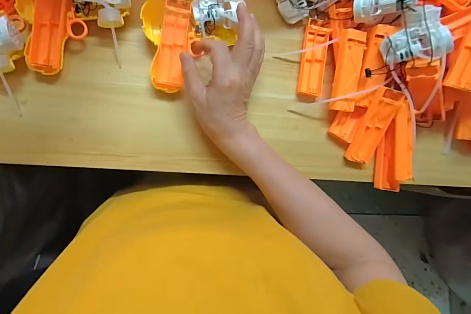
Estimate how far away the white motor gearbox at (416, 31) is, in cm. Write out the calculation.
Opposite edges: (380, 45), (453, 45)
Physical span: about 9.1 cm
Apparent span = 453 - 380 = 73 px
Focal length: about 280 px
Depth = focal length * physical span / apparent span = 280 * 9.1 / 73 = 34.9 cm
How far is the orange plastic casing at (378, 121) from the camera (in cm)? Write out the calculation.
Opposite edges: (395, 90), (353, 161)
Physical span: about 11.5 cm
Apparent span = sqrt((395 - 353)^2 + (161 - 90)^2) = 82 px
Depth = focal length * physical span / apparent span = 280 * 11.5 / 82 = 39.3 cm
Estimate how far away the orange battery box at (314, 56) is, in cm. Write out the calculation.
Opposite edges: (320, 20), (307, 97)
Physical span: about 11.2 cm
Apparent span = sqrt((320 - 307)^2 + (97 - 20)^2) = 78 px
Depth = focal length * physical span / apparent span = 280 * 11.2 / 78 = 40.2 cm
